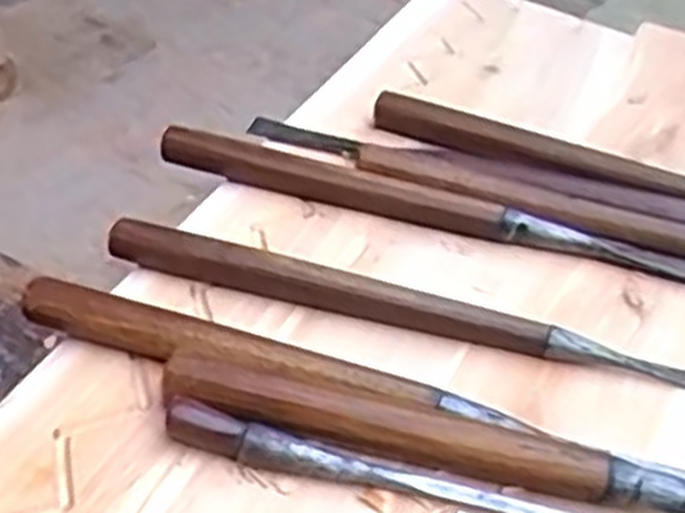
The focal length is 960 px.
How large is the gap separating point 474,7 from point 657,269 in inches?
10.25

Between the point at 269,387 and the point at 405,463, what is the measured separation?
0.051 metres

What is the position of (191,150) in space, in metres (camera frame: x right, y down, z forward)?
(-0.067, -0.046, 0.428)

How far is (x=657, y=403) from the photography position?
0.355 meters

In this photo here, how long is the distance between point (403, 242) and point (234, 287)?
80mm

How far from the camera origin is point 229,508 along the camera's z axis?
0.973ft

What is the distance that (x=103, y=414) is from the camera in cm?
32.1

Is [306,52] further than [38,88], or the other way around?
[306,52]

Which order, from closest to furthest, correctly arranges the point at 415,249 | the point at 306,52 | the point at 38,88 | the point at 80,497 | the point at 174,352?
the point at 80,497, the point at 174,352, the point at 415,249, the point at 38,88, the point at 306,52

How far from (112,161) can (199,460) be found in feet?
4.039

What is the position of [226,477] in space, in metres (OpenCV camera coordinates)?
(-0.037, 0.071, 0.305)

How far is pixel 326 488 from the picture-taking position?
11.93 inches

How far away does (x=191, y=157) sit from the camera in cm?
43.0

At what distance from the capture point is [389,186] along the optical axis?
0.419m

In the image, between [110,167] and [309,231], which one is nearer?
[309,231]

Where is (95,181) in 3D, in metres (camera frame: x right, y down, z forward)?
(-0.376, -0.114, 1.476)

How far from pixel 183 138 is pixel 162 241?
2.69 inches

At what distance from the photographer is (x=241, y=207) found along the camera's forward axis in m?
0.435

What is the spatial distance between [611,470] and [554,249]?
5.23 inches

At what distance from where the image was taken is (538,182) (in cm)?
43.0

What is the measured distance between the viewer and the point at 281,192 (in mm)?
430

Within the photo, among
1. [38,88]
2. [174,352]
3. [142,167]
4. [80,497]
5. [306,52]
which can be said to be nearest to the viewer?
[80,497]
